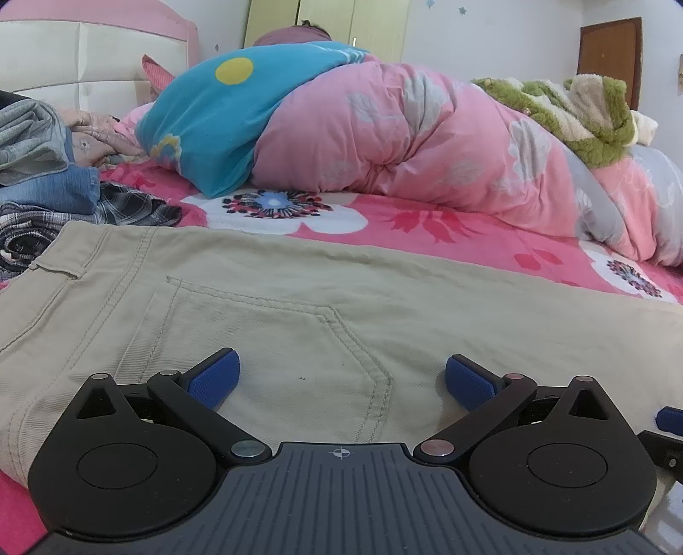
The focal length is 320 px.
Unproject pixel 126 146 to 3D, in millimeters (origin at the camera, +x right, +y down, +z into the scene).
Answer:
(-462, -290, 523)

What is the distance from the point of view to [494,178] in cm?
41.9

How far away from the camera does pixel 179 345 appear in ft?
0.468

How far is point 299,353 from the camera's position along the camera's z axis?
0.154m

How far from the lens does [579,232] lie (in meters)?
0.464

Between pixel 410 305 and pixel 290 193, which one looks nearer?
pixel 410 305

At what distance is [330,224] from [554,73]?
111.99 inches

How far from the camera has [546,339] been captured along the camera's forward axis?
203mm

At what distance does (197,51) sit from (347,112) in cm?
125.4

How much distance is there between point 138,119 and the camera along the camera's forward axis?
1.837ft

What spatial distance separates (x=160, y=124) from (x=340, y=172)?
0.297m

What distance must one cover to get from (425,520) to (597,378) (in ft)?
0.702

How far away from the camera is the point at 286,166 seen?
15.37 inches

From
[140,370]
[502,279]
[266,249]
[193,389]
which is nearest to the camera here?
[193,389]

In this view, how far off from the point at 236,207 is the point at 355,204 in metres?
0.161

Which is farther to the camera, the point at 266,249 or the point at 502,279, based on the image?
the point at 502,279

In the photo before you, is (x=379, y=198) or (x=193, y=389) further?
(x=379, y=198)

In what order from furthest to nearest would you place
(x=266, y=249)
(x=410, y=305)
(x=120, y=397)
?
(x=266, y=249) → (x=410, y=305) → (x=120, y=397)

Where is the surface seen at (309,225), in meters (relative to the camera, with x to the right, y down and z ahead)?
(-0.036, -0.061, 0.340)

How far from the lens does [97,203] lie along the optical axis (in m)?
0.285

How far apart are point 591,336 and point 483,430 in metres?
0.235

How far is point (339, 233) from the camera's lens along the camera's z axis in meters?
0.341

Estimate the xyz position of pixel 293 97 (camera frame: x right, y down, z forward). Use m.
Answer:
(-0.066, -0.247, 0.373)
